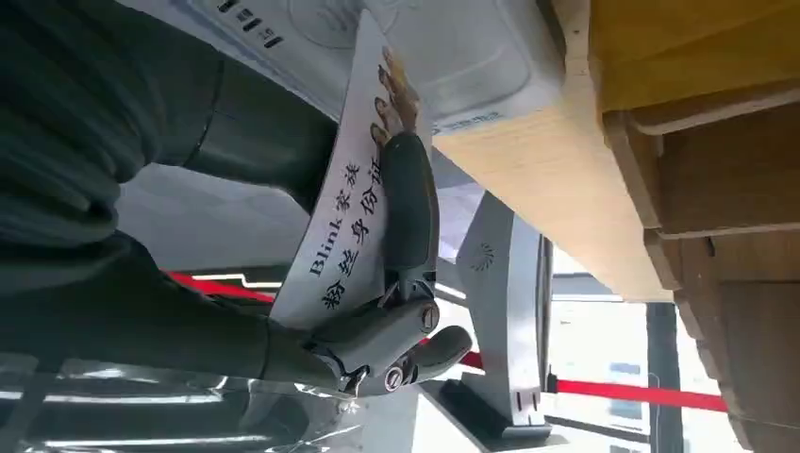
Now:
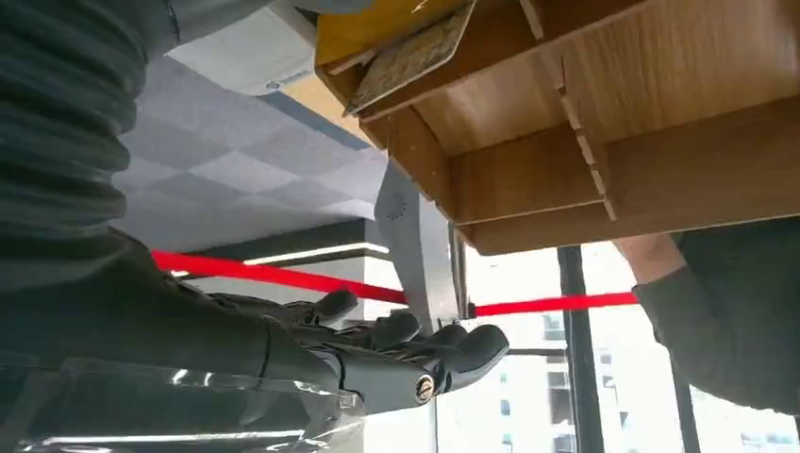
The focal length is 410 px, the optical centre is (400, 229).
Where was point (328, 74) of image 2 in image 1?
[635, 129]
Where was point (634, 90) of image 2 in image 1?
out of view
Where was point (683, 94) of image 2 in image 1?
out of view
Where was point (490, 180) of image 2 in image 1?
out of view
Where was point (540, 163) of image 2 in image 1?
out of view
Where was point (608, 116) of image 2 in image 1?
out of view
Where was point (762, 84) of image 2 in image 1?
out of view
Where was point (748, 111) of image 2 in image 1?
out of view
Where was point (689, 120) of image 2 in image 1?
out of view
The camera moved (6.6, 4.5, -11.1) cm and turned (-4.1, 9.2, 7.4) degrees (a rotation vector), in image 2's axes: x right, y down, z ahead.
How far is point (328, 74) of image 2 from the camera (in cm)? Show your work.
Same point in image 1: (635, 129)
Lens distortion: small
Without the rotation = (635, 129) rotated by (4.1, -9.2, -7.4) degrees = (543, 82)
Shift in x = 543 - 328 = 215 px
Pixels from centre = 543 - 400 = 143 px
Depth = (focal length × move right - pixels from centre × move ahead) / shift = (410 × 6.6 - 143 × (-11.1)) / 215 = (2706 - (-1587.3)) / 215 = 4293.3 / 215 = 20.0 cm
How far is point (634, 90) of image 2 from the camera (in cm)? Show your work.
Same point in image 1: out of view, so can't triangulate
Estimated depth ≈ 22.0 cm
